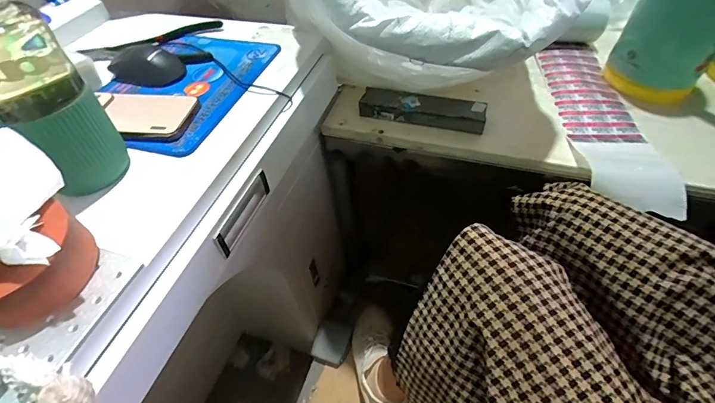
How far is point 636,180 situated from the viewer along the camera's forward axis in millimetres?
512

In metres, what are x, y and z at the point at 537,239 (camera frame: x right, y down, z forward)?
(0.220, 0.046, 0.480)

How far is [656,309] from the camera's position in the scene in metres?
0.39

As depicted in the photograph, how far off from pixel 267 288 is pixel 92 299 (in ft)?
1.23

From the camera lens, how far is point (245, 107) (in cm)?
50.1

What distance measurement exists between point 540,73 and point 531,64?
30 mm

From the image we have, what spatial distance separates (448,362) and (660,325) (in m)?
0.21

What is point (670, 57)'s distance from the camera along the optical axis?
61.9 cm

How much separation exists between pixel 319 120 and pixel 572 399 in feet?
1.65

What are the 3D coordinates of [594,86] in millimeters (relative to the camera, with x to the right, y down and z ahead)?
(398, -193, 659)

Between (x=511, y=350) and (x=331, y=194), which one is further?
(x=331, y=194)

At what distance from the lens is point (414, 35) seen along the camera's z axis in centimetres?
41.8

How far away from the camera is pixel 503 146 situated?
0.58 meters

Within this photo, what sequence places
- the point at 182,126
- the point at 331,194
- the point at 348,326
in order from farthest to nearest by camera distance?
the point at 348,326 > the point at 331,194 > the point at 182,126

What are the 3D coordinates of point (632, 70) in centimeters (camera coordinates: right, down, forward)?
(46.6, -22.3, 66.4)

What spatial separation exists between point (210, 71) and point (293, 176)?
189 mm

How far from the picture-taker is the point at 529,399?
1.162 ft

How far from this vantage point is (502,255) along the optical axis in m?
0.41

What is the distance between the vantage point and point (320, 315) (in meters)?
0.86

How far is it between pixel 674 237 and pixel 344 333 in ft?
2.00

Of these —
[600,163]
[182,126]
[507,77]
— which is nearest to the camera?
[182,126]

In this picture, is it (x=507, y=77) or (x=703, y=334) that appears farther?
(x=507, y=77)

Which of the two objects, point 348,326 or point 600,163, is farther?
point 348,326
